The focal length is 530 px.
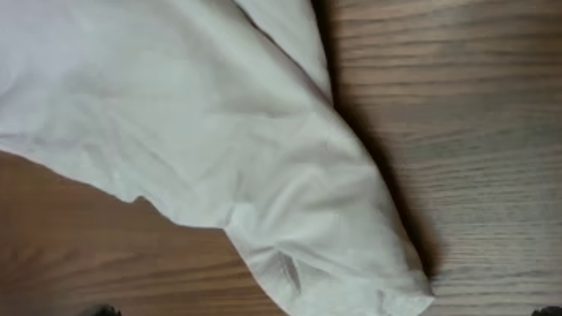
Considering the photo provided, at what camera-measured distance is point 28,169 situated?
46.5 centimetres

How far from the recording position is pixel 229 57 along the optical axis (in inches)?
11.56

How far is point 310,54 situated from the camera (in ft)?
0.894

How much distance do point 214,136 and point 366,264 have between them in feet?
0.381

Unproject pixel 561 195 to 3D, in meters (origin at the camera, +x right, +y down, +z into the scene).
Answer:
(0.152, 0.020, 0.273)

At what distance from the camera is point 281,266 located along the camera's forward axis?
1.149 feet

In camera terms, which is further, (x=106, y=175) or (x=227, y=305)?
(x=227, y=305)

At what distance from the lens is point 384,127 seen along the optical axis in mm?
303

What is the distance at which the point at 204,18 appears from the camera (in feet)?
0.955

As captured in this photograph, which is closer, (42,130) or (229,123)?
(229,123)

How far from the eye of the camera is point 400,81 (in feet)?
0.943

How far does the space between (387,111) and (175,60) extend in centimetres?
12.7

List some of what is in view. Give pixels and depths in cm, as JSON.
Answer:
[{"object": "shorts", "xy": [135, 64], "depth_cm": 33.0}]

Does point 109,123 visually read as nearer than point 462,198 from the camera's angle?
No

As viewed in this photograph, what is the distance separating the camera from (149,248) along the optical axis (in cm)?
43.9

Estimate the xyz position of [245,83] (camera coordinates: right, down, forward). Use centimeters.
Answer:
(-1.9, -4.1, 29.3)

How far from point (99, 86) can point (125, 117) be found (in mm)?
28

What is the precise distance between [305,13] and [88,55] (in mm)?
161
